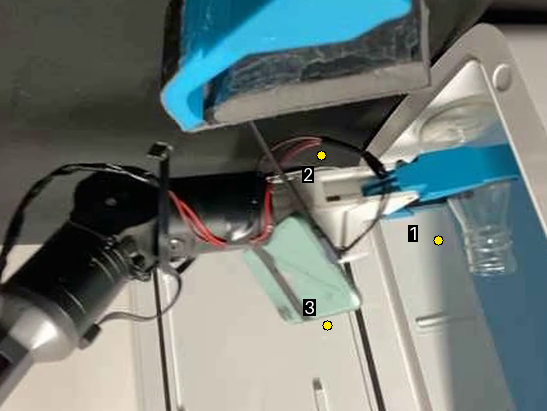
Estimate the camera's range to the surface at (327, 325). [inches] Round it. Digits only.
23
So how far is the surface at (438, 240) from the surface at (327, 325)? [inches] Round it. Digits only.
6
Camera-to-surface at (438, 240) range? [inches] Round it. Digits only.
24
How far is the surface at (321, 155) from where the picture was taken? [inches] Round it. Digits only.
24
